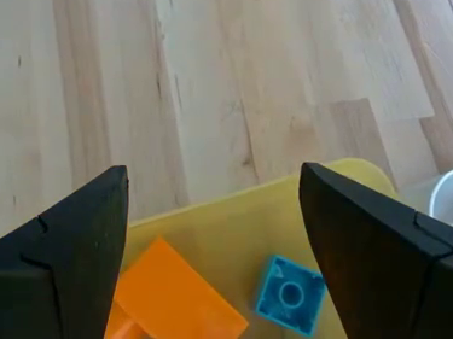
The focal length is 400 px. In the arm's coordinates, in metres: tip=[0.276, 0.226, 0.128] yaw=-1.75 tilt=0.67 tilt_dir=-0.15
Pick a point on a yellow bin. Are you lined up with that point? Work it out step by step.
Yellow bin: pixel (199, 215)
Going straight down, the gripper lands at: (208, 218)
Error right in the picture ≈ -0.005 m
Error up in the picture ≈ 0.002 m
Picture right, in the arm's axes = (cos(yaw), sin(yaw)) = (cos(-1.75), sin(-1.75)) = (-0.178, -0.984)
Picture up, in the arm's axes = (-sin(yaw), cos(yaw)) = (0.984, -0.178)
Move = error right · picture right + error up · picture up = -0.005 · (-0.178, -0.984) + 0.002 · (0.984, -0.178) = (0.003, 0.005) m
Target = tip + move = (0.276, 0.226) + (0.003, 0.005) = (0.279, 0.231) m
Distance to move = √(0.003² + 0.005²) = 0.006 m
Lined up (within 0.02 m)? 0.006 < 0.02, so yes
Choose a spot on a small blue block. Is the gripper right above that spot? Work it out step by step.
Small blue block: pixel (291, 291)
Going straight down, the gripper lands at: (208, 218)
Error right in the picture ≈ 0.043 m
Error up in the picture ≈ -0.039 m
Picture right, in the arm's axes = (cos(yaw), sin(yaw)) = (cos(-1.75), sin(-1.75)) = (-0.178, -0.984)
Picture up, in the arm's axes = (-sin(yaw), cos(yaw)) = (0.984, -0.178)
Move = error right · picture right + error up · picture up = 0.043 · (-0.178, -0.984) + (-0.039) · (0.984, -0.178) = (-0.046, -0.035) m
Target = tip + move = (0.276, 0.226) + (-0.046, -0.035) = (0.230, 0.191) m
Distance to move = √((-0.046)² + (-0.035)²) = 0.058 m
Lined up (within 0.02 m)? 0.058 ≥ 0.02, so no
